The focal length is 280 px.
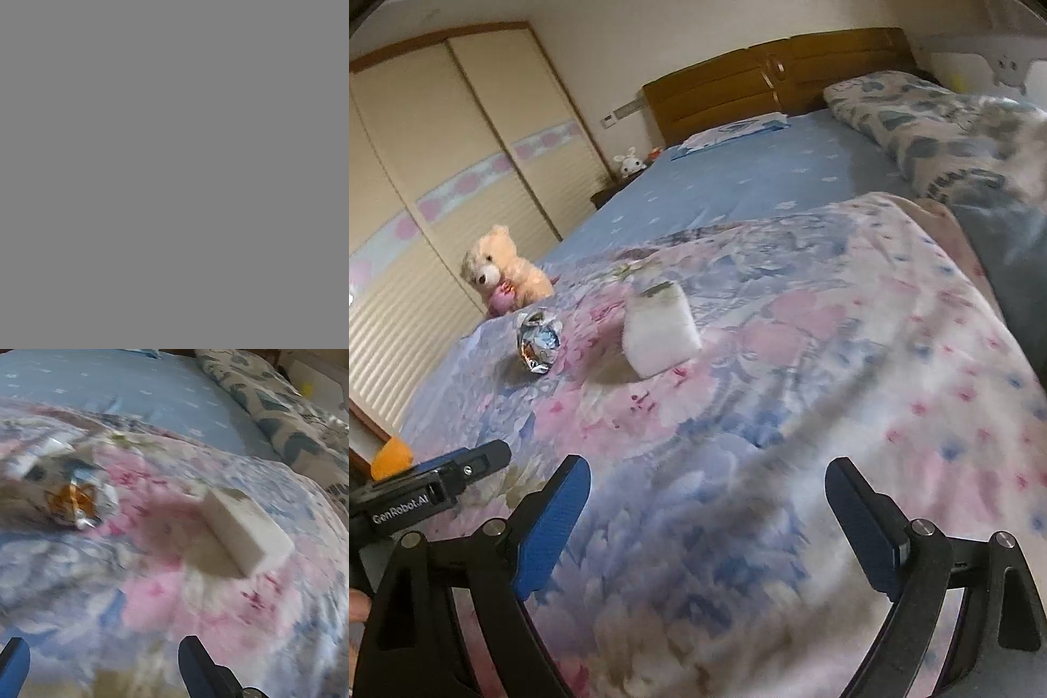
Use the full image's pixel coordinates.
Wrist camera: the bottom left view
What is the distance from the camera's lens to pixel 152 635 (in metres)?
0.152

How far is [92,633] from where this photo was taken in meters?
0.139

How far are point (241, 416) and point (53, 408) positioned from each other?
0.671 m

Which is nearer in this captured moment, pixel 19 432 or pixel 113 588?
pixel 113 588

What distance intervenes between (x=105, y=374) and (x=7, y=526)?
0.927 m

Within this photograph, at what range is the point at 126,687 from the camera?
0.125 meters

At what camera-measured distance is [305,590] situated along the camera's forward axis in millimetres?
227

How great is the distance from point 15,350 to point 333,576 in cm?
156.3

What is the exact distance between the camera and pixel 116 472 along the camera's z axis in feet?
0.879

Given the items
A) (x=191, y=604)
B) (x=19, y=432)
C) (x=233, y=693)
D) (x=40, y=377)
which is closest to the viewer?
(x=233, y=693)

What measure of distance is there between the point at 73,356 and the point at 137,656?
137.7 centimetres

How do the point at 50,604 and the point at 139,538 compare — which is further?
the point at 139,538

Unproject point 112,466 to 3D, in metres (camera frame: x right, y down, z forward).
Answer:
(-0.060, -0.059, 0.275)

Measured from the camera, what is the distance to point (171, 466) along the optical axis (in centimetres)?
30.6

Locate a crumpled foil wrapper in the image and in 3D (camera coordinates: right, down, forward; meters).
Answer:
(77, 498), at (-0.064, -0.018, 0.178)

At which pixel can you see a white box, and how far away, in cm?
(244, 530), 21.0 cm

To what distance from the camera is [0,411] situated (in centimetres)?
43.3

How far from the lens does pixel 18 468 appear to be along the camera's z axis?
23.3cm

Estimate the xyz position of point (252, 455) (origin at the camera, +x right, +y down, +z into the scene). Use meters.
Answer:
(0.199, -0.170, 0.661)
